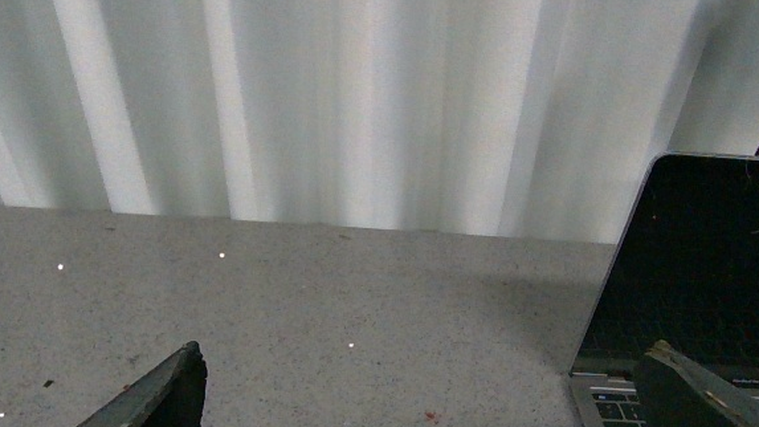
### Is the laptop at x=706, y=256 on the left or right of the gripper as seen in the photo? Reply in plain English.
Aligning the TCP with the laptop at x=706, y=256 requires a shift to the right.

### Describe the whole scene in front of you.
You are looking across a grey, speckled surface that is mostly empty apart from a few small white dots and dark or reddish specks. An open laptop with a dark screen is partly in view on the right, and your two dark gripper fingers reach in from the bottom. A pale, pleated curtain-like backdrop fills the upper part of the view.

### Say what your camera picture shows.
A mostly bare grey speckled surface with an open laptop at the right edge, a pale pleated backdrop behind, and two dark gripper fingertips at the bottom.

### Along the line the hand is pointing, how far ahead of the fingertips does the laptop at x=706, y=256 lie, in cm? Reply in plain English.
Along where the gripper points, the separation between its tips and the laptop at x=706, y=256 is 24.0 centimetres.

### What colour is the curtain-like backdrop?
White to light grey

